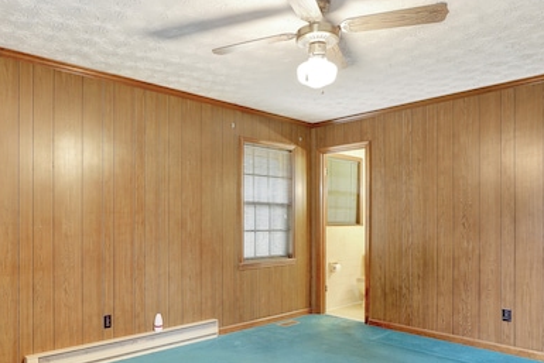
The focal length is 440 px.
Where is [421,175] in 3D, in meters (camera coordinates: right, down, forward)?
(1.62, -0.04, 5.13)

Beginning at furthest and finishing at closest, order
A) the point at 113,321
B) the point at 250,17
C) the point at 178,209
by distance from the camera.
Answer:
the point at 178,209 > the point at 113,321 > the point at 250,17

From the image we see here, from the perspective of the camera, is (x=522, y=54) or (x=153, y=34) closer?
(x=153, y=34)

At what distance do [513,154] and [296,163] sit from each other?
2.37 m

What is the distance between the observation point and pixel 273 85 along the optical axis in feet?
14.2

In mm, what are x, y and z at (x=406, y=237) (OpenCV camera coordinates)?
(1500, 661, 5189)

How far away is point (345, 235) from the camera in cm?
667

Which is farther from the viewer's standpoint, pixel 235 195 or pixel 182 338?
pixel 235 195

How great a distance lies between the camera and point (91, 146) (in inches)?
147

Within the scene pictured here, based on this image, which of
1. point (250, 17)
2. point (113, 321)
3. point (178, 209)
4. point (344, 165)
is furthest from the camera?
point (344, 165)

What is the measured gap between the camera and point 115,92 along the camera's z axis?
155 inches

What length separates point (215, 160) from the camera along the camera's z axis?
482cm

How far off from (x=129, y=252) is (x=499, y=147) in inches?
146

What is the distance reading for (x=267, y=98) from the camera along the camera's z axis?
4.80m

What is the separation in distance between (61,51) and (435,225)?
4.06 metres

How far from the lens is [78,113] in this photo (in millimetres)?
3650

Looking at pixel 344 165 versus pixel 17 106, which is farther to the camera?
pixel 344 165

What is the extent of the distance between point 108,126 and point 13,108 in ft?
2.69

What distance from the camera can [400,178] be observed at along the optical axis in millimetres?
5296

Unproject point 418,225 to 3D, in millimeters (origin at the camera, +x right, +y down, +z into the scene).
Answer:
(1604, 506, 5099)

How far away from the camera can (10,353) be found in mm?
3067

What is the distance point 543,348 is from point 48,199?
458cm

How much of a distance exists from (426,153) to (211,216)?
2.46 m
